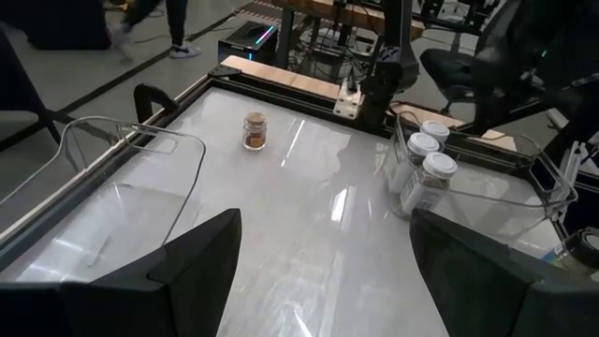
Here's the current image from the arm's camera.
Going sideways, which direction moves the gripper toward the spice jar seen at x=255, y=123: right or left?
left
To bring the spice jar seen at x=255, y=123 to the white lid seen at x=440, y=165, should the robot move it toward the left or the right side of the image?
right
If the spice jar seen at x=255, y=123 stays put, which way does the white-lidded jar seen at x=423, y=144 go to reach it, right or left?
left
